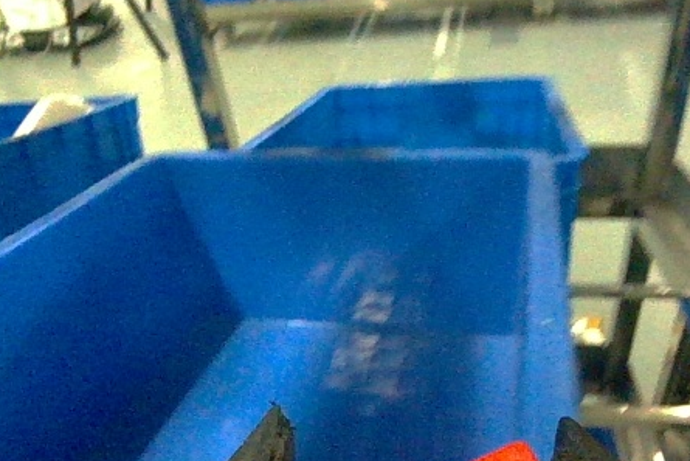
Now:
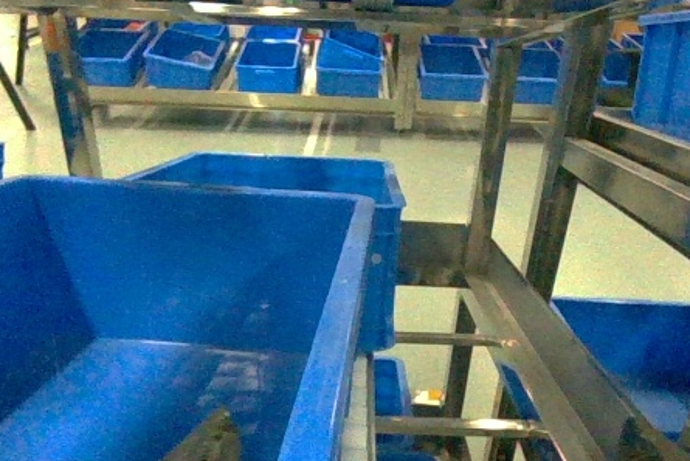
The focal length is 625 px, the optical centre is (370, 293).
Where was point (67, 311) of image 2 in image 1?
[213, 292]
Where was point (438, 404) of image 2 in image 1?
[601, 340]
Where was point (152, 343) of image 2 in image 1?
[301, 325]
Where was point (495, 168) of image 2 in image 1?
[684, 75]
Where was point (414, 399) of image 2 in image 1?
[575, 336]
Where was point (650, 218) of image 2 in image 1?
out of view
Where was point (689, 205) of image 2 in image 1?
out of view
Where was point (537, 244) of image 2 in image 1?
out of view
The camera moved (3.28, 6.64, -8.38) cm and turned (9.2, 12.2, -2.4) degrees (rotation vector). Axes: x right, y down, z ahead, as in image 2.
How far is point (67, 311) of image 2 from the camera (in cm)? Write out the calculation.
Match in image 1: (213, 292)
Lens distortion: small
With the camera's turn undone = (213, 292) rotated by (-9.2, -12.2, 2.4) degrees = (56, 387)
Disparity in y = 387 - 311 = 76 px
Pixels from centre = 387 - 293 = 94 px
Depth = (focal length * move down - pixels from centre * move ahead) / disparity = (625 * 6.64 - 94 * (-8.38)) / 76 = (4150 - (-787.72)) / 76 = 4937.72 / 76 = 65.0 cm
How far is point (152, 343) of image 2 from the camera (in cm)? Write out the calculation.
Match in image 1: (301, 325)
Lens distortion: small
With the camera's turn undone = (301, 325) rotated by (-9.2, -12.2, 2.4) degrees = (154, 426)
Disparity in y = 426 - 343 = 83 px
Pixels from centre = 426 - 293 = 133 px
Depth = (focal length * move down - pixels from centre * move ahead) / disparity = (625 * 6.64 - 133 * (-8.38)) / 83 = (4150 - (-1114.54)) / 83 = 5264.54 / 83 = 63.4 cm
